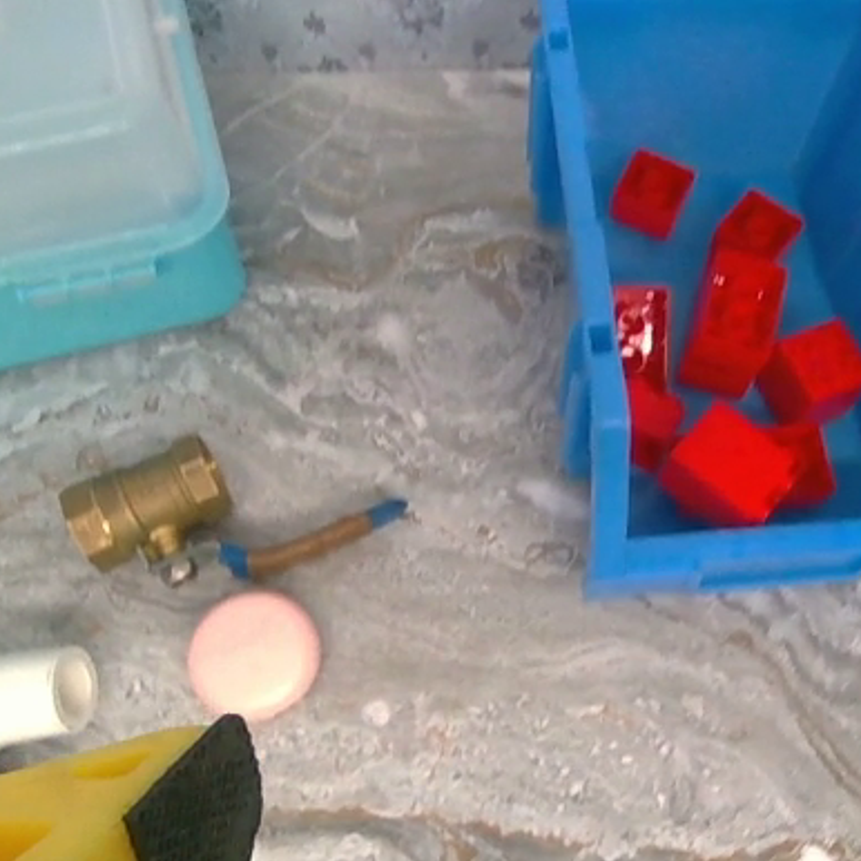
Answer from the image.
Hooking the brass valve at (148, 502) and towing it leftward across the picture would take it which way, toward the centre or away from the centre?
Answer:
Away from the centre
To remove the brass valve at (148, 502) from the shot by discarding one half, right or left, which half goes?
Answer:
Left
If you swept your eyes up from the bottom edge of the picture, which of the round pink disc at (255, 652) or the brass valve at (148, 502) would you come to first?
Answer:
The round pink disc
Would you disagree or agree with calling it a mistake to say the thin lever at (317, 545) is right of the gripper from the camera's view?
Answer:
Agree
